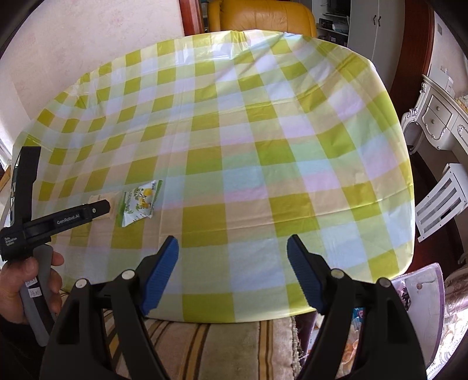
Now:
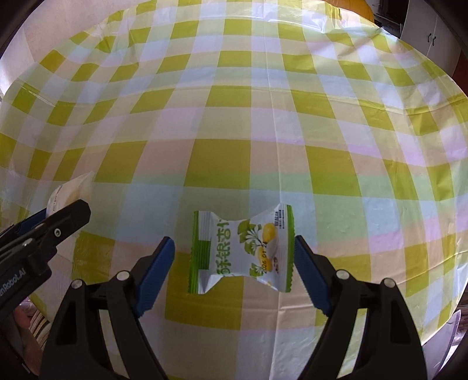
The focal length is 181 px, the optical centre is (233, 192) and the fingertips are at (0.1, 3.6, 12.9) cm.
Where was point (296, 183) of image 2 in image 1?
[177, 171]
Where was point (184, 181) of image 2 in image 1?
[125, 182]
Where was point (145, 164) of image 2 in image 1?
[109, 178]
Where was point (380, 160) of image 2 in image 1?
[251, 143]
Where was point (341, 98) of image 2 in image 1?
[230, 109]
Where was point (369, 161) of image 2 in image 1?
[239, 147]
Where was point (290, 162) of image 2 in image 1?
[176, 161]
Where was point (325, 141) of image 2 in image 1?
[204, 144]
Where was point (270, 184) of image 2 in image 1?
[163, 174]
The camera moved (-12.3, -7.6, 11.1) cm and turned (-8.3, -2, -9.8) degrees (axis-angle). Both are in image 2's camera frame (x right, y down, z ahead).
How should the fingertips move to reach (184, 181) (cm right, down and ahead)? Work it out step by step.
In image 1: (125, 182)
Lens distortion: too large to triangulate
Depth ≈ 15.5 cm
Right of the camera = (x - centre x) * depth / focal length = (184 - 233) * 15.5 / 181 = -4.2 cm
Down from the camera = (y - centre y) * depth / focal length = (181 - 192) * 15.5 / 181 = -0.9 cm
From the fingertips = (right, down, depth) - fingertips = (-4.2, -0.9, 15.5) - (0.1, 3.6, 12.9) = (-4.3, -4.5, 2.6) cm
Between the fingers? no
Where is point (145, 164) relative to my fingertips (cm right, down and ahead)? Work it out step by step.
In image 1: (109, 178)
Lens distortion: too large to triangulate
Depth ≈ 16.5 cm
Right of the camera ≈ -8.8 cm
Down from the camera ≈ -2.9 cm
From the fingertips = (right, down, depth) - fingertips = (-8.8, -2.9, 16.5) - (0.1, 3.6, 12.9) = (-8.9, -6.5, 3.6) cm
Between the fingers? no
